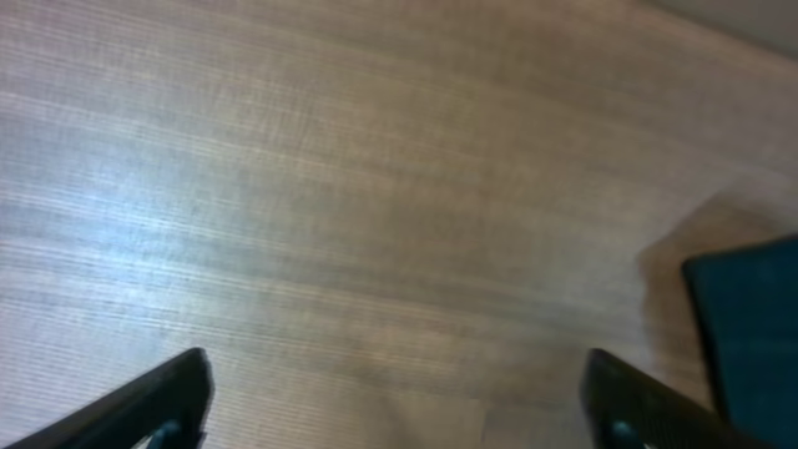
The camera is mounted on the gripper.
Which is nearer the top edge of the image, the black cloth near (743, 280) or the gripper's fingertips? the black cloth near (743, 280)
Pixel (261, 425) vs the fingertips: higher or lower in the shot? lower
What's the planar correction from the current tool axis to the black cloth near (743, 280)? right: 19.4 cm, down: 5.4 cm
